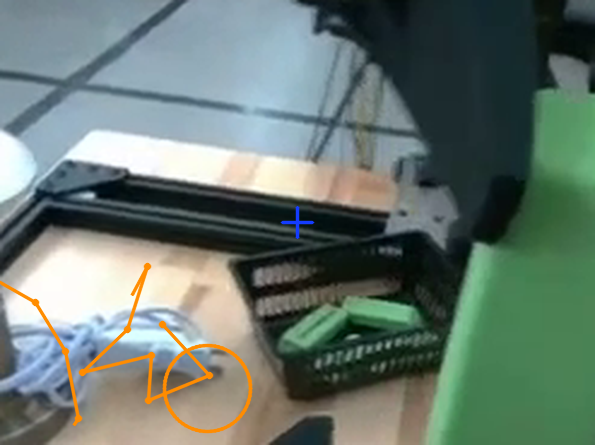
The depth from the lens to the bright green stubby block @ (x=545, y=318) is 8.8 cm.
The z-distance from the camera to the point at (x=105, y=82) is 319.1 cm.
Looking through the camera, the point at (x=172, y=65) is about 336.4 cm away.
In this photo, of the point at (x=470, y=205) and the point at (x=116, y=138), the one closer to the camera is the point at (x=470, y=205).
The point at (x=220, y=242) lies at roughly 65.8 cm from the camera.
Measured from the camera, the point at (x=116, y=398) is 50.7 cm away.
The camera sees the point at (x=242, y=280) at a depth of 55.7 cm.
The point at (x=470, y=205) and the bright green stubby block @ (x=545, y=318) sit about 1.6 cm from each other.
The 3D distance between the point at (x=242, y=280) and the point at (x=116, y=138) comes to 32.5 cm.
